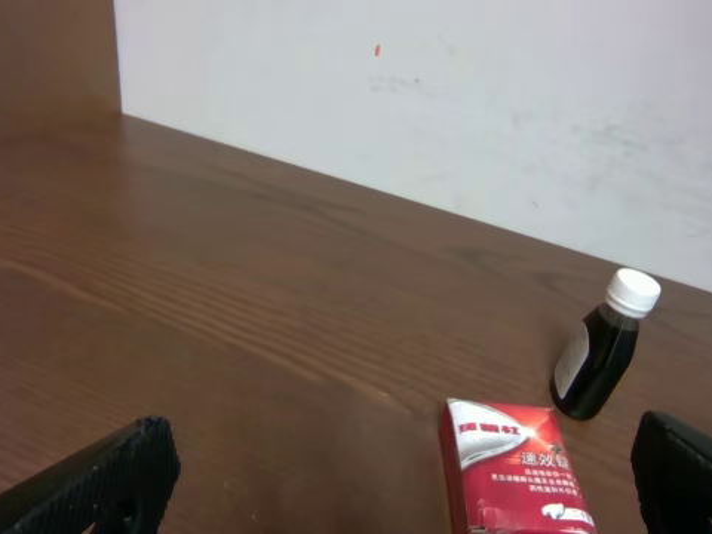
Q1. On which side of the white cap at (632, 289), left or right as the camera sees it, should a brace go so it doesn't tip when the gripper pulls it sideways?
A1. left

Q2. Suppose you stand behind the camera facing the same way. Which shoulder, right or left, is the dark bottle at (600, 350) closer to?
A2. right

Q3. If the robot kept only the left half of the image, would the small red carton at (511, 475) still be visible?
A3. no

